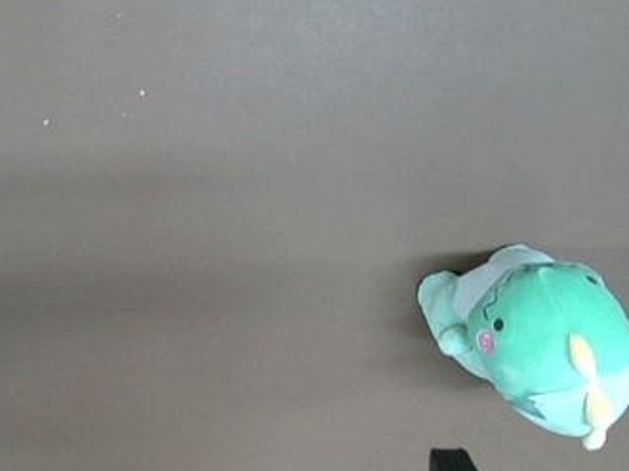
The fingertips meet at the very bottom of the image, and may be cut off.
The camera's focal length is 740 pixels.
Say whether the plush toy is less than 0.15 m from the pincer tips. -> nope
